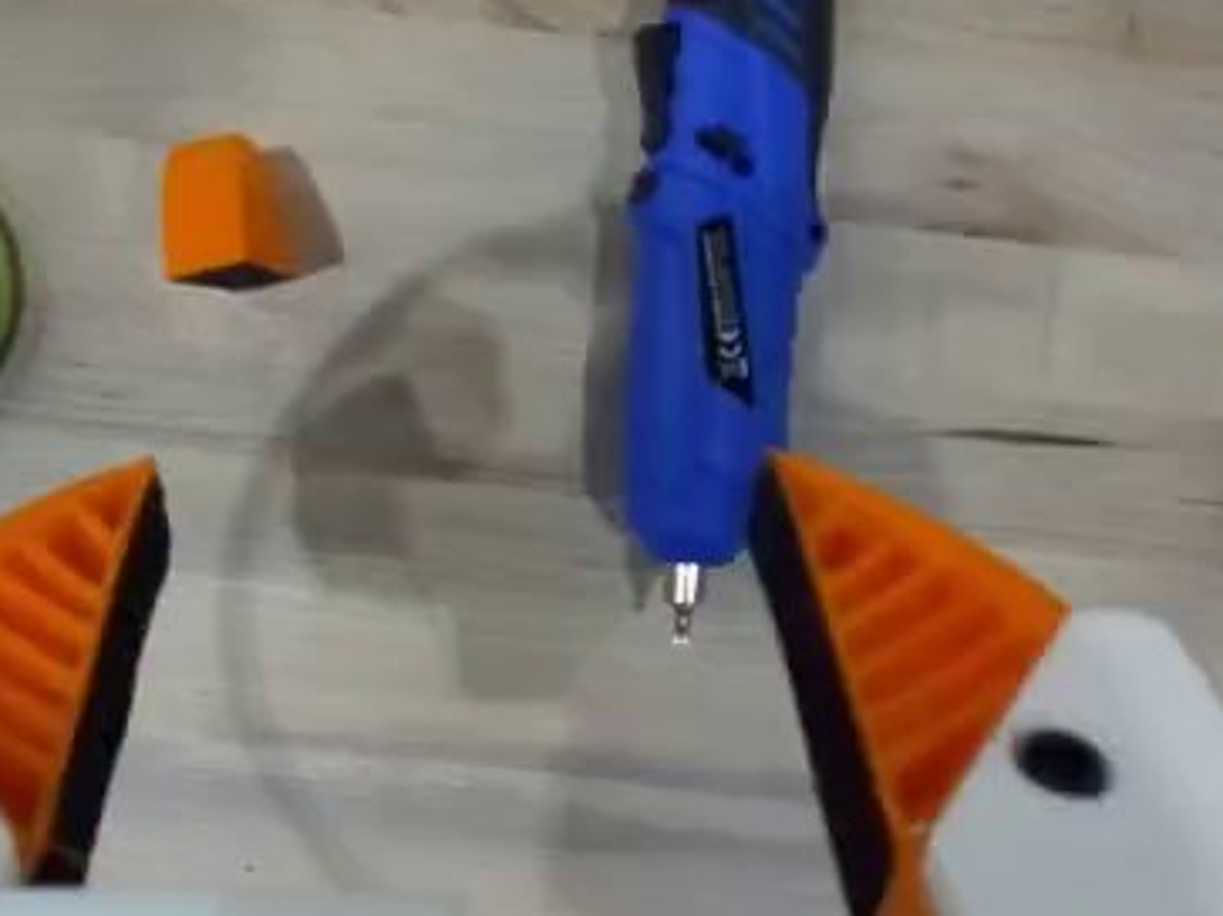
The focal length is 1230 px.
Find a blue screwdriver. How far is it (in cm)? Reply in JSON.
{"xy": [736, 62], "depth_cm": 32.9}
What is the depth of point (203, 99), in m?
0.37
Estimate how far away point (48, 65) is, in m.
0.37
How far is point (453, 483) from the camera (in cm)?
37.7
